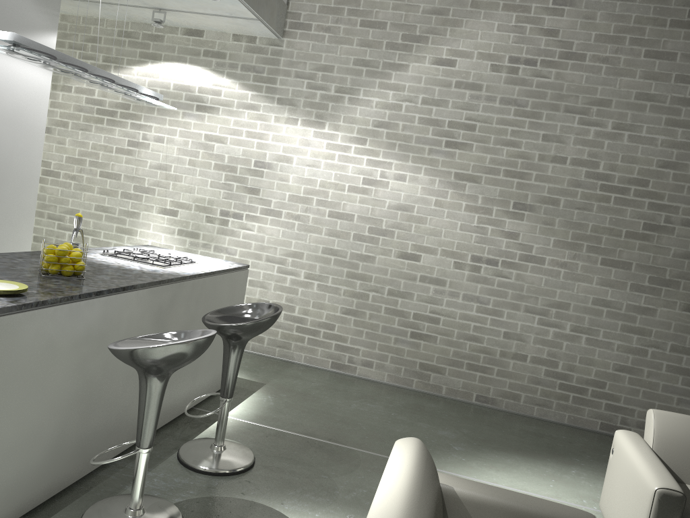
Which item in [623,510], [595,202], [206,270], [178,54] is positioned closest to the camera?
[623,510]

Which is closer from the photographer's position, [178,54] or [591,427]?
[591,427]

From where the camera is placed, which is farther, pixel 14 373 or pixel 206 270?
pixel 206 270

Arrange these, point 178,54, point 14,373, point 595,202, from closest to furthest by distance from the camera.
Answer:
point 14,373, point 595,202, point 178,54

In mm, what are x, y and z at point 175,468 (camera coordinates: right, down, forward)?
(-929, 1147, 3275)

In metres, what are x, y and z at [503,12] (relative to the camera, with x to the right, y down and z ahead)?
(1.37, -2.13, 5.16)

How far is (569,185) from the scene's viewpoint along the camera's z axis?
5.13m

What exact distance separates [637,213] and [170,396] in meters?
3.97

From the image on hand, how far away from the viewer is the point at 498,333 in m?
5.32

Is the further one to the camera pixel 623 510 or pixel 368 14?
pixel 368 14

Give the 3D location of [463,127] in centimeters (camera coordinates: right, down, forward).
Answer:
(105, -117, 528)

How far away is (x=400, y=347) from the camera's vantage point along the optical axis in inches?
217

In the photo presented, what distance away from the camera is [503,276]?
17.3ft

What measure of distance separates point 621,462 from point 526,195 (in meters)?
2.53

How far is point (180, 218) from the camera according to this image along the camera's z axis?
19.4 ft

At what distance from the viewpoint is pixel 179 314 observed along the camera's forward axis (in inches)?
145

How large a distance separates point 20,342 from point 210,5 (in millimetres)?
3532

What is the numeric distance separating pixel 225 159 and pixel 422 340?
2543 mm

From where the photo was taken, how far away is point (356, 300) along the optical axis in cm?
558

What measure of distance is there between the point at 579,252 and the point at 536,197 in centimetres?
60

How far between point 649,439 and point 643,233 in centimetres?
218

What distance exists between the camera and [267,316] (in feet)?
11.5

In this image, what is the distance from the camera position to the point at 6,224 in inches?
185
